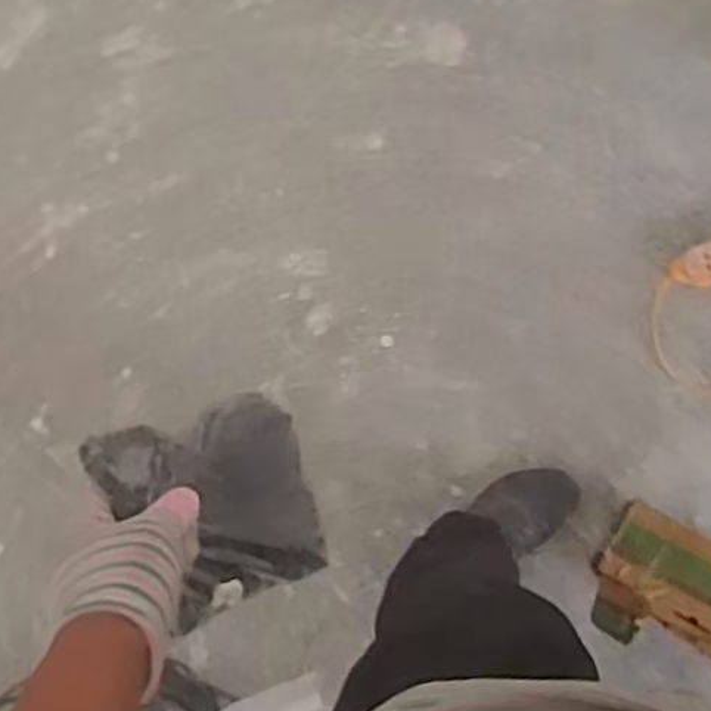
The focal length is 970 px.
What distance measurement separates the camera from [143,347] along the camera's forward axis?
1.522 m

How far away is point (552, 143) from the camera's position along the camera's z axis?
1.478 meters

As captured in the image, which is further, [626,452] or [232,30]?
[232,30]

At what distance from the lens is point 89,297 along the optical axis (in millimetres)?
1548

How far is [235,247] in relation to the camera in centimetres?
151.6

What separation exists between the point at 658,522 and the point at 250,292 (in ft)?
2.257

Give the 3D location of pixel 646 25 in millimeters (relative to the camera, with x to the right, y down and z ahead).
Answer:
(450, -512, 1441)

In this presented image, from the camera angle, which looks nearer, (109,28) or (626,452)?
(626,452)

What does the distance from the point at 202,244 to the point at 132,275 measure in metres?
0.115

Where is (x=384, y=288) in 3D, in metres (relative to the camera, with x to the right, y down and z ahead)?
(0.049, -0.103, 1.501)

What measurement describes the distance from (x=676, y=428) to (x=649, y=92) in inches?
20.40

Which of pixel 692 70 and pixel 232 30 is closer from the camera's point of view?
pixel 692 70

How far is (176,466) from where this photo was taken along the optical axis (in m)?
0.691

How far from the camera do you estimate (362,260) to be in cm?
150.7

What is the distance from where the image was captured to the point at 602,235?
56.44 inches

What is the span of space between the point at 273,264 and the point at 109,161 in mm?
306

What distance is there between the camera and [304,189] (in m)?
1.521

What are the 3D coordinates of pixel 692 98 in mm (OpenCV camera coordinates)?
(516, -396, 1418)

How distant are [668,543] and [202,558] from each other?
0.827 m

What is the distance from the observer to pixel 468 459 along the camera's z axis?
146.0 cm

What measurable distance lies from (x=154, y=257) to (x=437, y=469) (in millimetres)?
531
